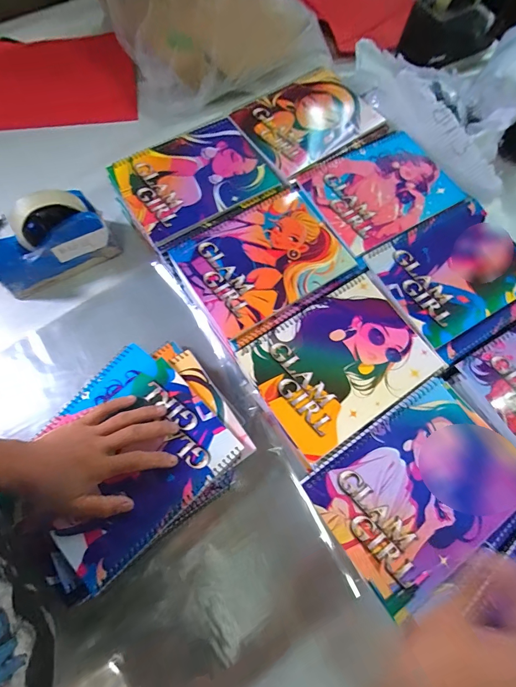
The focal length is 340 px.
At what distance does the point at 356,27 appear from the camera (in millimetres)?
792

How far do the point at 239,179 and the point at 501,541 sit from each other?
0.525 metres

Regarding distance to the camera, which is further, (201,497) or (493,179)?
(493,179)

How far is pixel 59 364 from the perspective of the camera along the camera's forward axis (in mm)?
462

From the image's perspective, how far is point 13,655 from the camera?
0.218 meters

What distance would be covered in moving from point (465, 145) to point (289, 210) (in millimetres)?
290

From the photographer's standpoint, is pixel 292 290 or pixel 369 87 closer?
pixel 292 290

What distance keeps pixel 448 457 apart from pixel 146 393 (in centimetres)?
34.0

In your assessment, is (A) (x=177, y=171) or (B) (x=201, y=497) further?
(A) (x=177, y=171)

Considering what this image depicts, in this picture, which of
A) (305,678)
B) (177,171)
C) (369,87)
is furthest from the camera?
(369,87)

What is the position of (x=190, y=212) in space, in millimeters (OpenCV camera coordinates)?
(-91, -176, 458)

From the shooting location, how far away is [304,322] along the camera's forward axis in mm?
411

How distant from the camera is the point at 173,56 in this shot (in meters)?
0.561

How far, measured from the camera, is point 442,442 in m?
0.371

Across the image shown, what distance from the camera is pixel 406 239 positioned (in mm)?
455

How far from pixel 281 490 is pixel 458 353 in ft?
0.890

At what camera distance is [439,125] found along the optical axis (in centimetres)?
51.5

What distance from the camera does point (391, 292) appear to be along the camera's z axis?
0.434 metres

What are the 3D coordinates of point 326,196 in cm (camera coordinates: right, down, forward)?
(9.5, -20.5, 47.6)

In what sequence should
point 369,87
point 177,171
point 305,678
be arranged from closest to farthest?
1. point 305,678
2. point 177,171
3. point 369,87

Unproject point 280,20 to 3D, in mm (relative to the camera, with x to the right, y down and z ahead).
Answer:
(37, -526, 558)

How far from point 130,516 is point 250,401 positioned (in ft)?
0.603

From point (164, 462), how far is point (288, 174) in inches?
16.44
